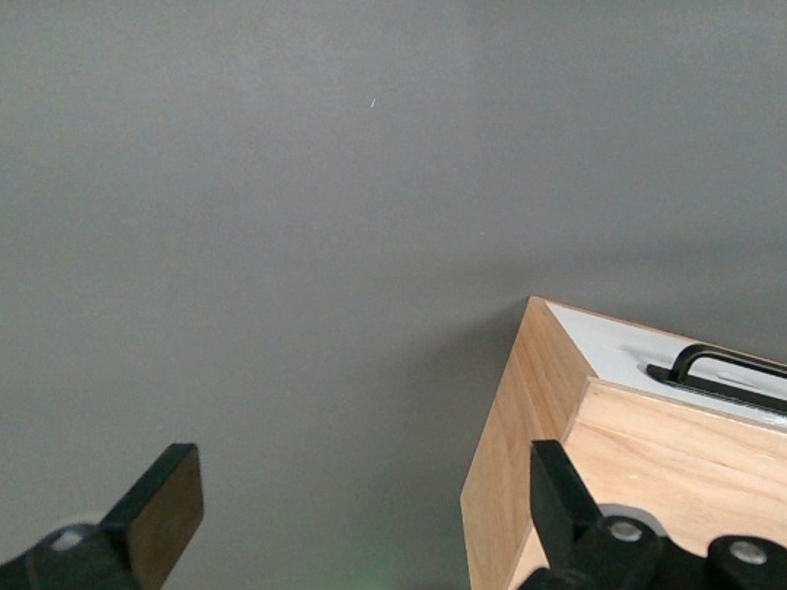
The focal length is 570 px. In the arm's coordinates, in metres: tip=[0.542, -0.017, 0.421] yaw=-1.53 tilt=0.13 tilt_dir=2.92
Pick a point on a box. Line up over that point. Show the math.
Box: pixel (660, 463)
Where the gripper would land: (406, 238)
Error right in the image ≈ 0.188 m
Error up in the image ≈ -0.135 m
Image right, in the arm's axes = (cos(yaw), sin(yaw)) = (cos(-1.53), sin(-1.53)) = (0.041, -0.999)
Image up, in the arm's axes = (-sin(yaw), cos(yaw)) = (0.999, 0.041)
Move = error right × image right + error up × image up = 0.188 × (0.041, -0.999) + (-0.135) × (0.999, 0.041) = (-0.127, -0.193) m
Goal = tip + move = (0.542, -0.017) + (-0.127, -0.193) = (0.415, -0.210) m
Length of the move = √((-0.127)² + (-0.193)²) = 0.231 m
Lined up before moving (within 0.02 m)? 0.231 ≥ 0.02, so no
